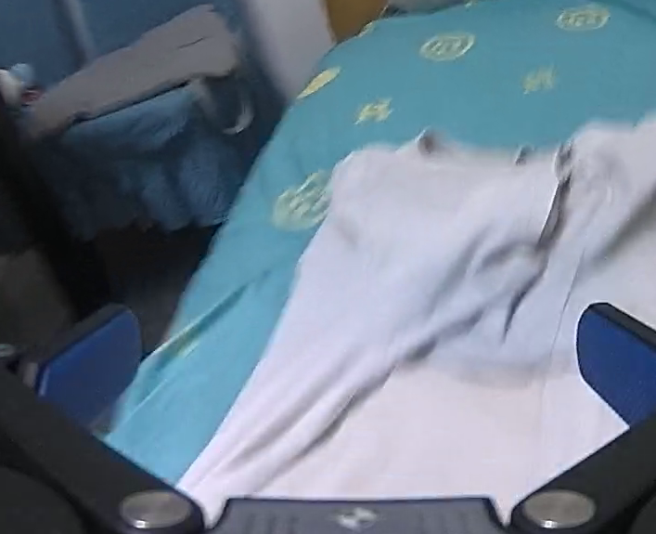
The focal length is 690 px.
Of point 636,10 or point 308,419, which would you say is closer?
point 308,419

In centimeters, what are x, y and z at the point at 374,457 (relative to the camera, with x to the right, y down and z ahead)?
(2.6, 11.2, 39.2)

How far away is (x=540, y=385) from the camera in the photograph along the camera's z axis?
0.400 metres

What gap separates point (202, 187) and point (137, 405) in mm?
646

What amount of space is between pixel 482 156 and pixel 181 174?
0.611 m

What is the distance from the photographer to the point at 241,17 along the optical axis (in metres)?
1.336

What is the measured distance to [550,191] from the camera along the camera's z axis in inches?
19.93

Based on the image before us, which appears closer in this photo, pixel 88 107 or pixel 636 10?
pixel 636 10

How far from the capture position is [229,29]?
1.229 metres

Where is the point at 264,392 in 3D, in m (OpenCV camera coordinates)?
(-0.041, 0.083, 0.448)

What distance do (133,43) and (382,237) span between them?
3.397ft

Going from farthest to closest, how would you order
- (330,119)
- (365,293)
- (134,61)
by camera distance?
(134,61) > (330,119) > (365,293)

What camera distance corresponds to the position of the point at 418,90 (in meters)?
0.823

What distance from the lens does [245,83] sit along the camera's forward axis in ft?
3.764

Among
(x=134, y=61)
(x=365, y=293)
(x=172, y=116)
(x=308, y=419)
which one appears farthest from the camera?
(x=134, y=61)

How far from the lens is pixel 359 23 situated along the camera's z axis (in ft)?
3.830

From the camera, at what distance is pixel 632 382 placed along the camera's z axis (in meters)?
0.108

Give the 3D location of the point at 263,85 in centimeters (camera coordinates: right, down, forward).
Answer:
(-12.8, -35.5, 132.9)

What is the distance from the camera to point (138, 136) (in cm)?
105.5

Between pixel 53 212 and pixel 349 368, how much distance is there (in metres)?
0.618

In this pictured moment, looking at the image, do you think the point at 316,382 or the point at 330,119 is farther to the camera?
the point at 330,119

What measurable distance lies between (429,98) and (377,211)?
276 millimetres

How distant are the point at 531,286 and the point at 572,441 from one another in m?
0.140
